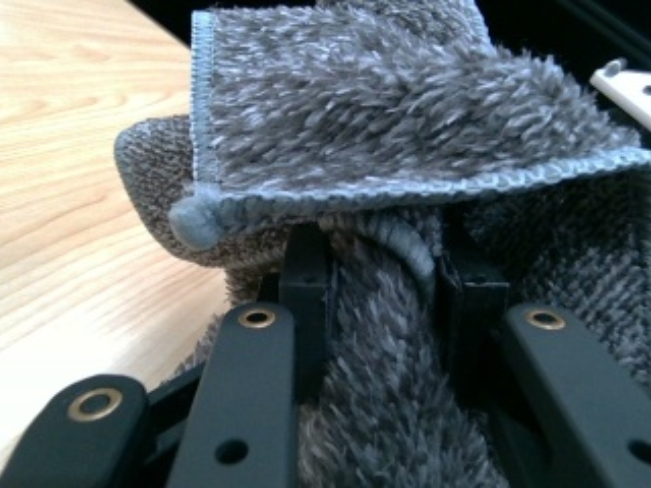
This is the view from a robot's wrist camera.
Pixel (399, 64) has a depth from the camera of 3.8 in.
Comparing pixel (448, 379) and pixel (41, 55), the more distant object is pixel (41, 55).
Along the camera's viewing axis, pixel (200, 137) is 3.6 in out.
